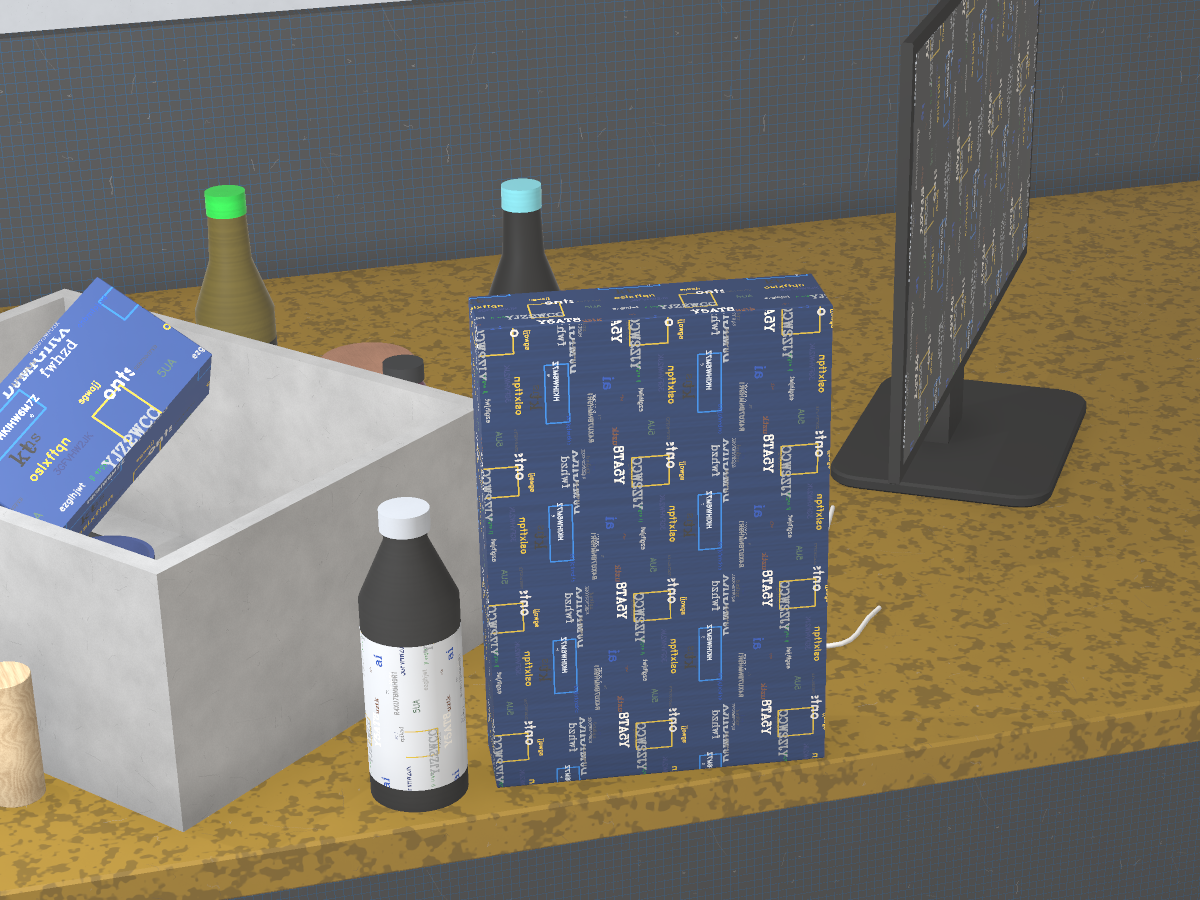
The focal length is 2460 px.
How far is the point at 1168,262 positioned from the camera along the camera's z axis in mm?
2330

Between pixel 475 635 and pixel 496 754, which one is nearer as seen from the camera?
pixel 496 754

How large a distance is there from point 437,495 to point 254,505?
0.23 metres

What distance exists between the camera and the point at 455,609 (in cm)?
143.4

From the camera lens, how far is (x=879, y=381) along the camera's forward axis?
81.59 inches

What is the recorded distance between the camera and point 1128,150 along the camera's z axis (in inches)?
99.38

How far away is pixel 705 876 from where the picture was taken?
2740 mm

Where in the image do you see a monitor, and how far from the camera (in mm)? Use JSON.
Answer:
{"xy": [961, 272], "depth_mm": 1838}

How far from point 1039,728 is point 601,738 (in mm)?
281

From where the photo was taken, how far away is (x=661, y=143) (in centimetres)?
238.9

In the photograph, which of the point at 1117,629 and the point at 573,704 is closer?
the point at 573,704

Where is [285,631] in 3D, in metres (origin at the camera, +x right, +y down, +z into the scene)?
(-0.190, 0.110, 1.488)

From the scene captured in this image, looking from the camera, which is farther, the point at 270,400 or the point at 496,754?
the point at 270,400

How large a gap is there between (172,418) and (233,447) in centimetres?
10.0

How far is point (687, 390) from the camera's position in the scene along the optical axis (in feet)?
4.60

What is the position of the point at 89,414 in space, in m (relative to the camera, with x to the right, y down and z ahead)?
(-0.335, -0.023, 1.615)

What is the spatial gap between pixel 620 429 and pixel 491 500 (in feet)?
0.28

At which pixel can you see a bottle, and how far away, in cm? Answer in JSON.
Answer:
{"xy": [412, 667], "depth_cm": 142.8}

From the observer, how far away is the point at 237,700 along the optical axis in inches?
57.70
